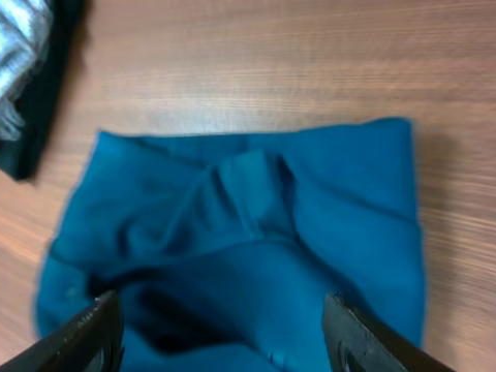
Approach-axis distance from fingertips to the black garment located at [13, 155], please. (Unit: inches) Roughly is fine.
12 in
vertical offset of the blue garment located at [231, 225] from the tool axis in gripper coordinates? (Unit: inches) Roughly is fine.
2 in down
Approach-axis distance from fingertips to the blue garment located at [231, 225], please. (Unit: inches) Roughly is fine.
5 in
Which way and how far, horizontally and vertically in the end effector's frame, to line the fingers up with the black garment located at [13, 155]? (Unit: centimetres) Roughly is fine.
27 cm left; 7 cm down
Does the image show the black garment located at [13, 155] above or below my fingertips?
above
